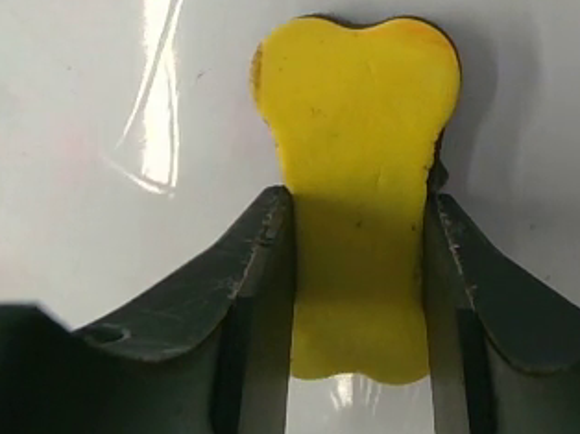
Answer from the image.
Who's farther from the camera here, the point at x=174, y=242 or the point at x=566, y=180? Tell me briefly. The point at x=174, y=242 sits farther back.
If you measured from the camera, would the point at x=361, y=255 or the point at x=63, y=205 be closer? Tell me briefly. The point at x=361, y=255 is closer.
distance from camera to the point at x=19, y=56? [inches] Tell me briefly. The camera is 6.5 inches from the point at x=19, y=56.
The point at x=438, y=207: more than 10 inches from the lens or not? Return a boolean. False
